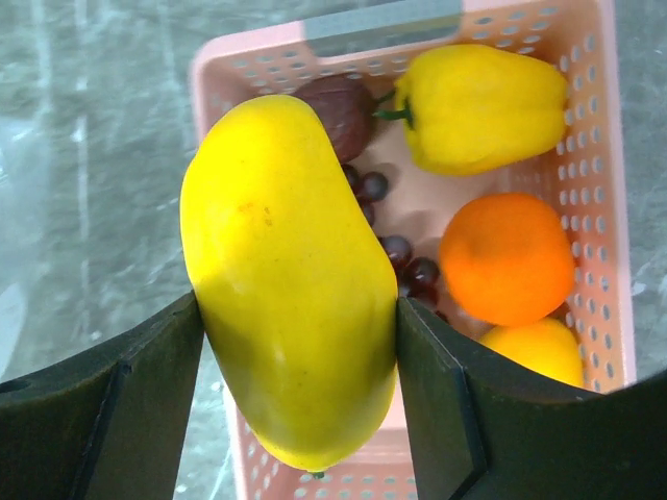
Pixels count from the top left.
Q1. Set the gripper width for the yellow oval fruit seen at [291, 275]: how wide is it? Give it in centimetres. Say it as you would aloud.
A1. Six centimetres

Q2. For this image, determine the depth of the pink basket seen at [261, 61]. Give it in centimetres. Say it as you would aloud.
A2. Twenty-six centimetres

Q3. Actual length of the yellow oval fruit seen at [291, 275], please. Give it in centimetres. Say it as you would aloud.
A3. Eleven centimetres

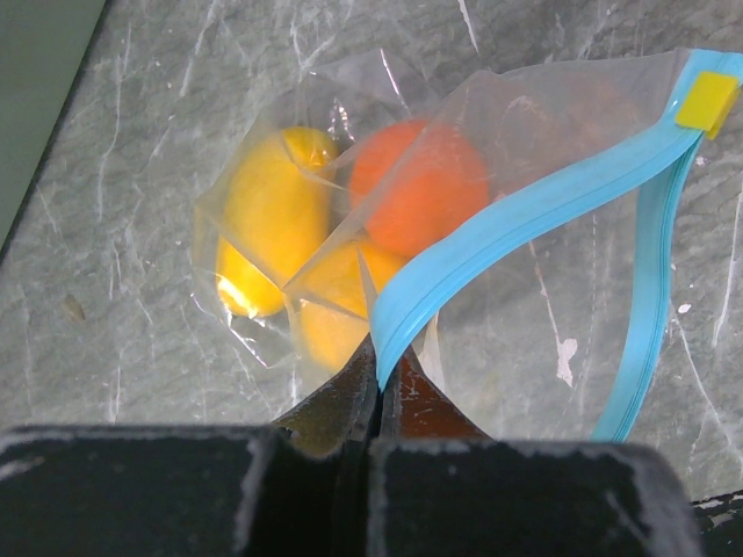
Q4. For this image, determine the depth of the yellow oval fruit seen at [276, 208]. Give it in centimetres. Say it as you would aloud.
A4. Twenty-nine centimetres

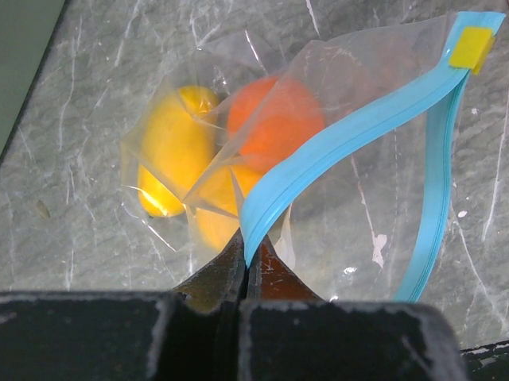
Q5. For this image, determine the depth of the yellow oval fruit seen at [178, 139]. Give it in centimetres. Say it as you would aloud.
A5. Thirty centimetres

